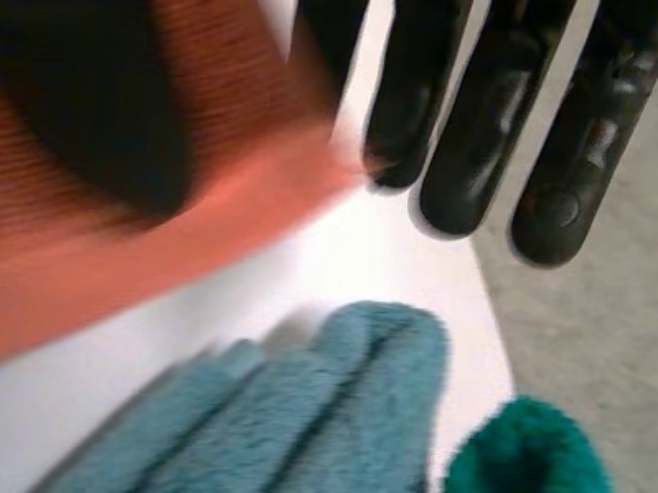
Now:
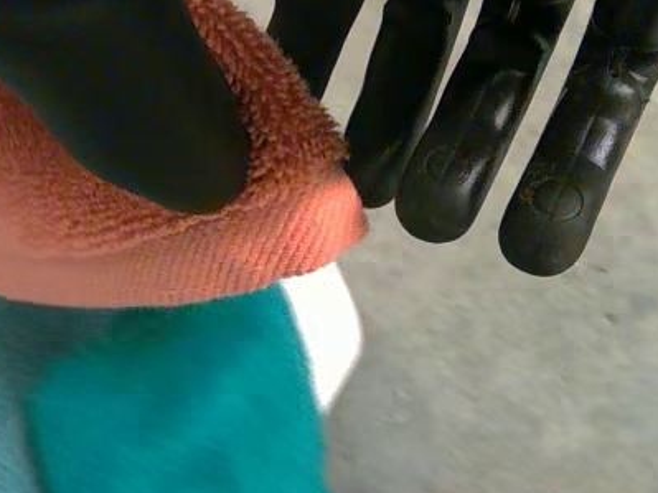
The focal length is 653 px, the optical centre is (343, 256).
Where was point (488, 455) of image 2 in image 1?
out of view
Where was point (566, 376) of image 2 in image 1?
out of view
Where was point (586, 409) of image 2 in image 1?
out of view
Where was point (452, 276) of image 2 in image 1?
[645, 349]
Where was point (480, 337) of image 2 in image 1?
out of view
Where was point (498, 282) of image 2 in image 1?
out of view
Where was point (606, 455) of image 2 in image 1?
out of view
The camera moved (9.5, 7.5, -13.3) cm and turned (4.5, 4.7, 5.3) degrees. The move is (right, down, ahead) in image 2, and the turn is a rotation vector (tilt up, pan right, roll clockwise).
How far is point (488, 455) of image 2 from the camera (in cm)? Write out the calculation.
Same point in image 1: out of view, so can't triangulate
Depth by eye ≈ 71.6 cm
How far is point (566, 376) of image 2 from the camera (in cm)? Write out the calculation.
Same point in image 1: out of view, so can't triangulate
Depth by eye ≈ 66.3 cm
